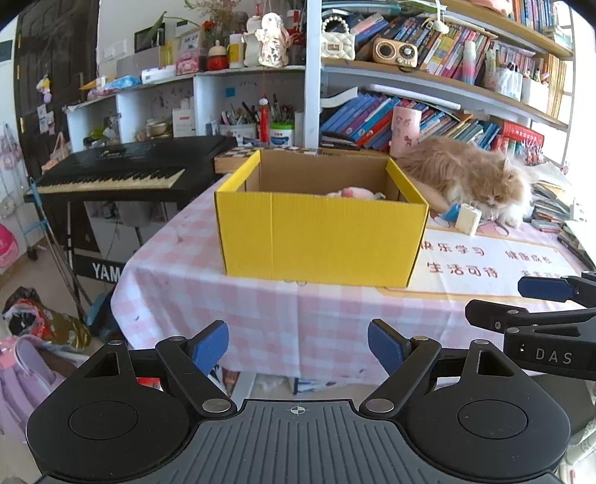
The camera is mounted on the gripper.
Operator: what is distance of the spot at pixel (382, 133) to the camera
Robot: 0.802 m
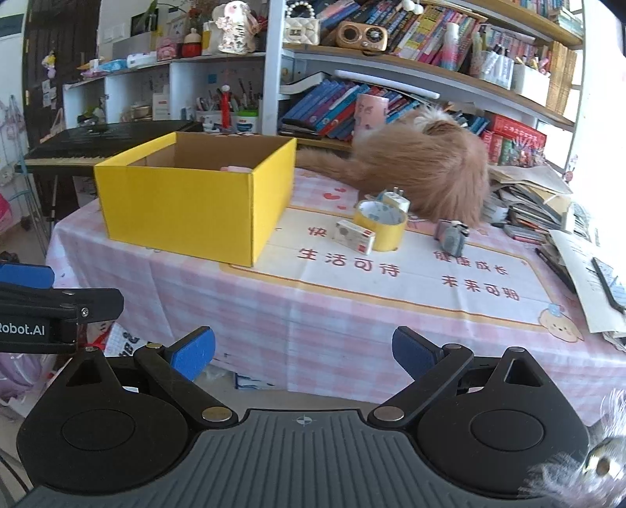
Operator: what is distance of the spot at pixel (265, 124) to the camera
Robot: 0.790 m
